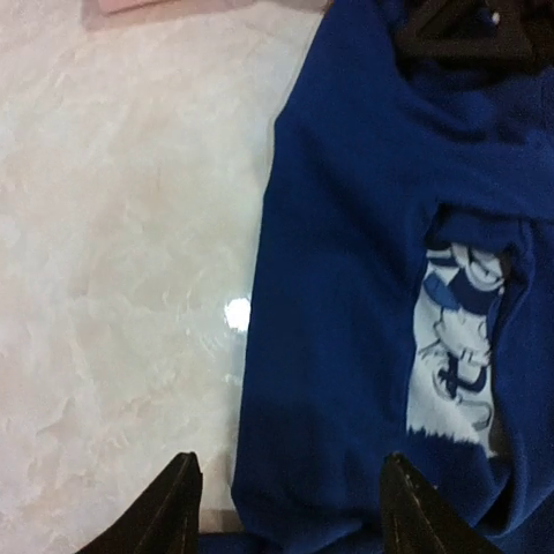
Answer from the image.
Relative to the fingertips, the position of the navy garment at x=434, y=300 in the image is higher.
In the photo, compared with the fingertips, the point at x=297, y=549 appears lower.
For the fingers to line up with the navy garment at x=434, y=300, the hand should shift 6.6 cm right.
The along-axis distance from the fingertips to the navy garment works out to 8.9 cm.
